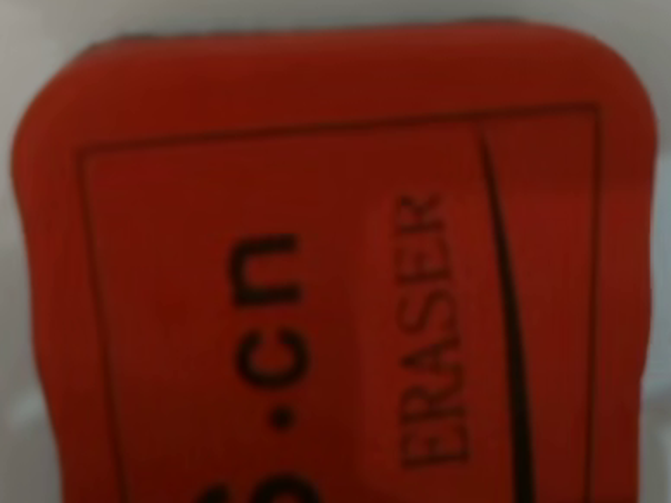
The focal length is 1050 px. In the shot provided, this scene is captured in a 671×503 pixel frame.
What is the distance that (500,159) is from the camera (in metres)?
0.088

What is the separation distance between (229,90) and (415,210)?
0.059 feet

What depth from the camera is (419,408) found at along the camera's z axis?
9.0 centimetres

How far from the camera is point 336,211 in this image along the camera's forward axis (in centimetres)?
8.7

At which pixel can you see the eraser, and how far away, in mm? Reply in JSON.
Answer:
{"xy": [336, 351], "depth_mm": 88}

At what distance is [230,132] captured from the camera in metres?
0.086

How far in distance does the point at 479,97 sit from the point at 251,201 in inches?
0.81

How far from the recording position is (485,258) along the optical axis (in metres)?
0.089

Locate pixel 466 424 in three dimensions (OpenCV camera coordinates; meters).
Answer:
(0.011, 0.015, 0.091)

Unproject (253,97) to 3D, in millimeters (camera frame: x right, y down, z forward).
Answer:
(-7, -12, 86)

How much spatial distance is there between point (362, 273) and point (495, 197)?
13 mm

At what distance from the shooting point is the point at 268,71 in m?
0.086

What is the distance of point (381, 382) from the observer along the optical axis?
8.9 cm

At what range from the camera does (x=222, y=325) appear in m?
0.087
